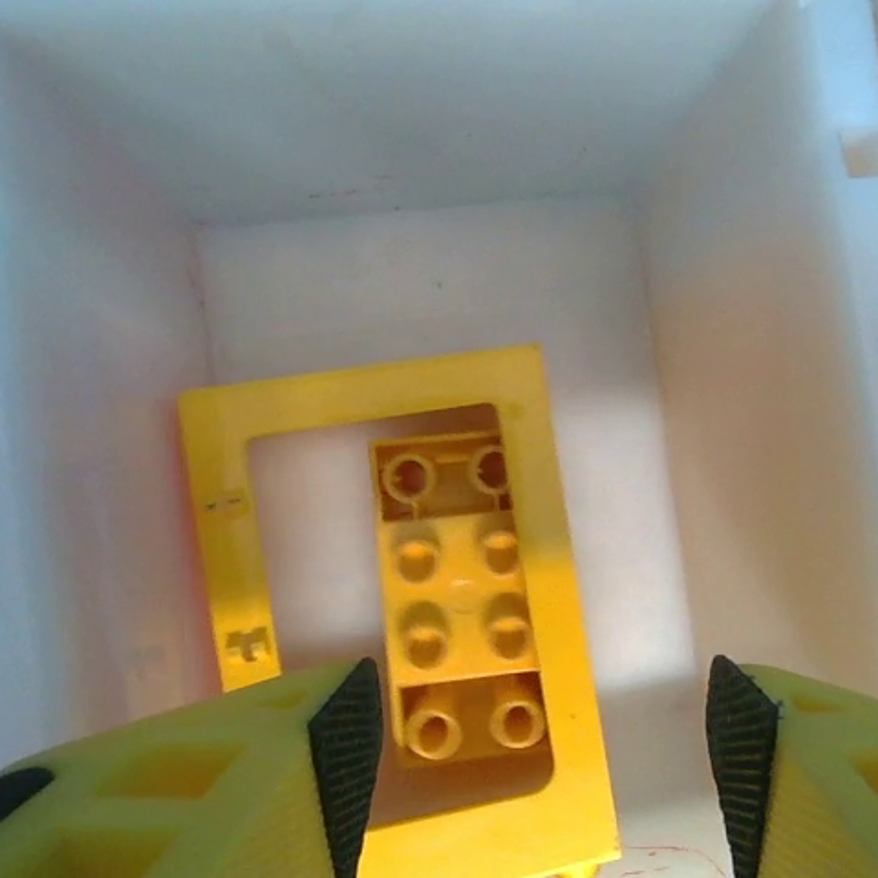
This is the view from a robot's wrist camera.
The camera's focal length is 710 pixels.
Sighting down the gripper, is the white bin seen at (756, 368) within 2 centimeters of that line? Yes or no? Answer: No
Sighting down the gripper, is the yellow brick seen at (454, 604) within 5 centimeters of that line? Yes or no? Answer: Yes
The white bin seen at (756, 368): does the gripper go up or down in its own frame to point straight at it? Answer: Up
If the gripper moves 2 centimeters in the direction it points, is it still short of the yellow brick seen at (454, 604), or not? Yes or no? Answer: Yes
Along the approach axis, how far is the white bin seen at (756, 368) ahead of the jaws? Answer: Around 4.5 centimeters
